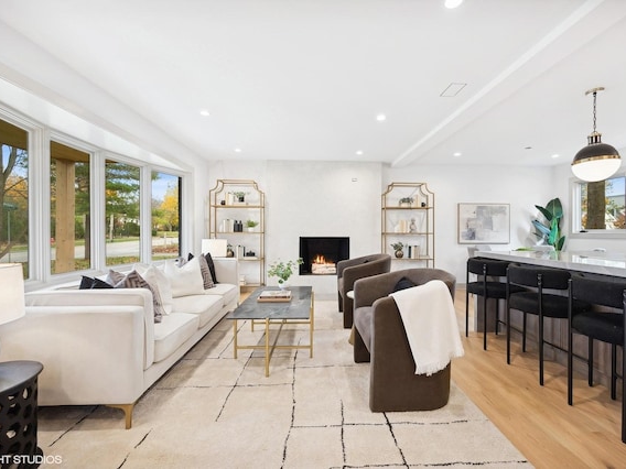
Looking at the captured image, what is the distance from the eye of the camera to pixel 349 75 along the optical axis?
8.50ft

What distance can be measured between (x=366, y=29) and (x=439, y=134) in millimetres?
2342

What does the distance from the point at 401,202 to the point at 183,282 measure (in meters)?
4.27

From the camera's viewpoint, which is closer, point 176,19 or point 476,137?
point 176,19

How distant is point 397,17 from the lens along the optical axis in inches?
73.5

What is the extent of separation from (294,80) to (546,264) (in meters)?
2.74

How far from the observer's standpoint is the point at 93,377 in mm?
1879

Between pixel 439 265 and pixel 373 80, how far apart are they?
447cm

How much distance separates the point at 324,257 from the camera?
5905mm

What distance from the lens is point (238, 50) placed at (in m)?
2.27

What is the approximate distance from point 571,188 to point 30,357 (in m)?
7.98

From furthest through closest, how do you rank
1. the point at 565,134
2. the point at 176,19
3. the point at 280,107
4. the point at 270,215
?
the point at 270,215 → the point at 565,134 → the point at 280,107 → the point at 176,19

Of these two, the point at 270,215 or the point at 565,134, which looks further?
the point at 270,215

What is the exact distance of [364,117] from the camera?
3559 millimetres

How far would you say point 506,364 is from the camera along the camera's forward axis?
262cm

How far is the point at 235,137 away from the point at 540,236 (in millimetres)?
6113

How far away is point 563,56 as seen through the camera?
6.98 ft

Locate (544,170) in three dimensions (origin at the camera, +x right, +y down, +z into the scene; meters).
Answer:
(4.88, -1.35, 6.14)

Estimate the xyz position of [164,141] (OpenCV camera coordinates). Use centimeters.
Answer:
(-206, -130, 428)

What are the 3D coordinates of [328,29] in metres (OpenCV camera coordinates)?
(0.11, -1.37, 2.00)

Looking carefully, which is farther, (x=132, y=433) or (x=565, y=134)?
(x=565, y=134)

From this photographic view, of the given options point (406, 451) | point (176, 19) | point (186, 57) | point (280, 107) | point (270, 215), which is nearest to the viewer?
point (406, 451)

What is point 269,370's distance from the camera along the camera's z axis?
2.56m
